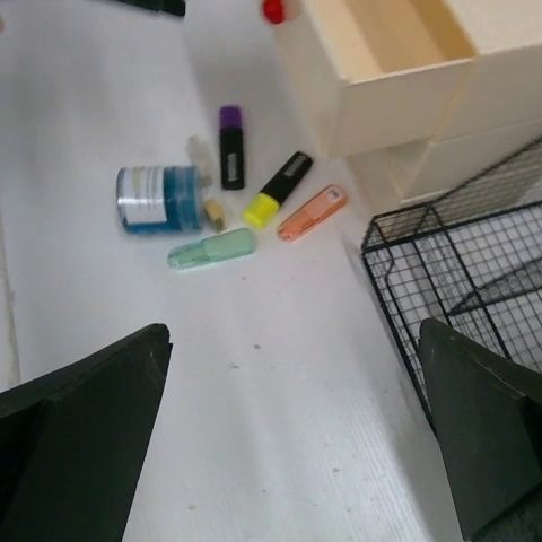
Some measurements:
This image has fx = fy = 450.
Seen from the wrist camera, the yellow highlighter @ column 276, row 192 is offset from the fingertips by 2.8 centimeters to the left.
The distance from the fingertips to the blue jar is 29.8 centimeters.
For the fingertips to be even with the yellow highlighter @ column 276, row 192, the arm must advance 28.5 centimeters.
